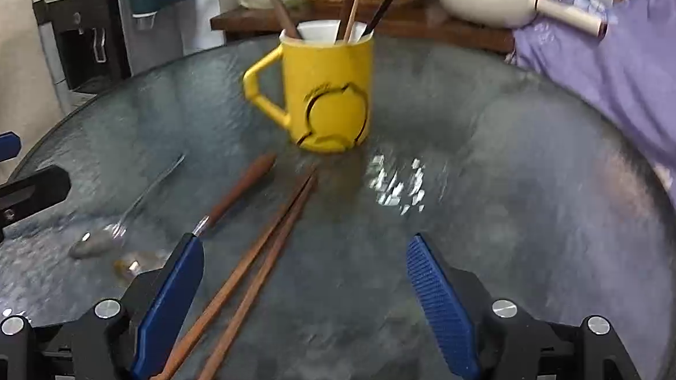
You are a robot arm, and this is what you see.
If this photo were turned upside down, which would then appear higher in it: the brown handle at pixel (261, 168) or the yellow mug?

The brown handle

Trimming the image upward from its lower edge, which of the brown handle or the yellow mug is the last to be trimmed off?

The yellow mug

